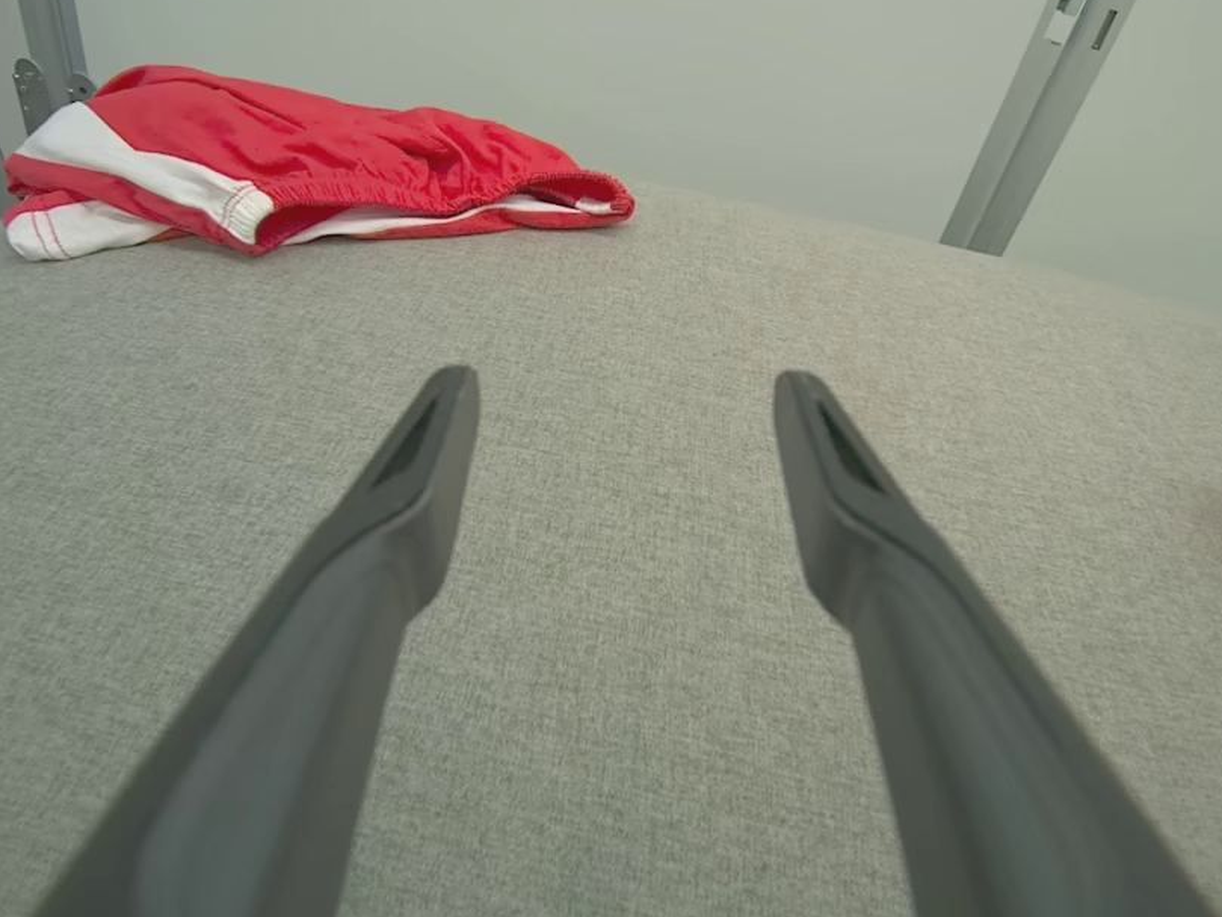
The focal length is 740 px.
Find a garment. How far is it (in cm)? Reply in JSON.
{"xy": [246, 163], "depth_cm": 34.6}
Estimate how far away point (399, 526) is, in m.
0.077
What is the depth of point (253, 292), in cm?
30.2
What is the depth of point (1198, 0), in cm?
62.8
